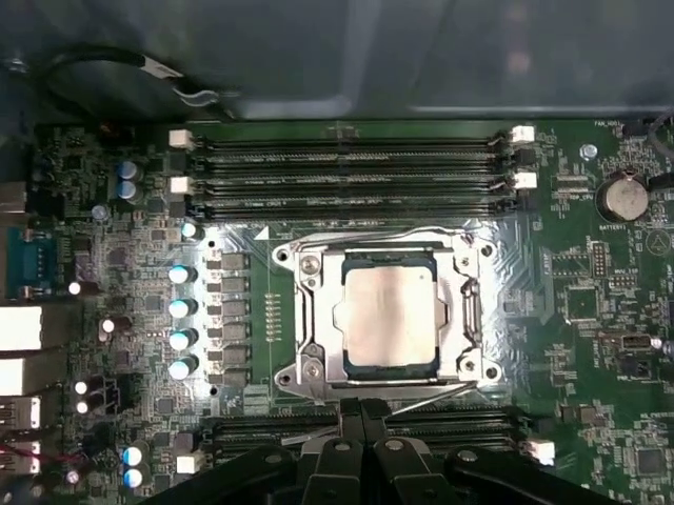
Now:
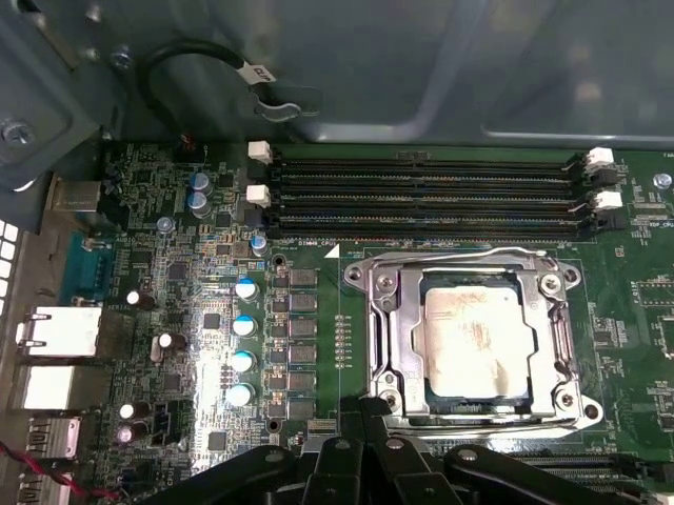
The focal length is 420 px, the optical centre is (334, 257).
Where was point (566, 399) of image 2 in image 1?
[469, 364]
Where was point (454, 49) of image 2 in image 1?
[358, 44]
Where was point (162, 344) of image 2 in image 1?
[106, 330]
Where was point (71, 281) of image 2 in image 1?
[14, 274]
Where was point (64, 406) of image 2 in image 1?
[20, 392]
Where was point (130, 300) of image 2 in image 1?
[72, 291]
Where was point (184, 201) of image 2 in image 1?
[116, 188]
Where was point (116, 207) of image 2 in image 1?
[48, 200]
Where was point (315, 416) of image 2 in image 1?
[249, 382]
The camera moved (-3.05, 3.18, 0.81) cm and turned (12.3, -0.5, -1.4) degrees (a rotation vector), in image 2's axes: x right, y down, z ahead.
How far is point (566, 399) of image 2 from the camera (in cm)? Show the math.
In image 1: (469, 364)
Lens distortion: small
Corrected for the turn = (469, 364) rotated by (-12.3, 0.5, 1.4) degrees = (481, 472)
Parallax in x = 481 - 566 = -85 px
Pixels from centre = 481 - 334 = 147 px
Depth = (focal length * move right - pixels from centre * move ahead) / parallax = (420 * (-3.05) - 147 * 0.81) / (-85) = (-1281 - 119.07) / (-85) = -1400.07 / (-85) = 16.5 cm
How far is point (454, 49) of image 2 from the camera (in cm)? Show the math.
In image 1: (358, 44)
Lens distortion: small
Corrected for the turn = (358, 44) rotated by (-12.3, 0.5, 1.4) degrees = (363, 148)
Parallax in y = 148 - 49 = 99 px
Pixels from centre = 148 - 257 = -109 px
Depth = (focal length * move down - pixels from centre * move ahead) / parallax = (420 * 3.18 - (-109) * 0.81) / 99 = (1335.6 - (-88.29)) / 99 = 1423.89 / 99 = 14.4 cm
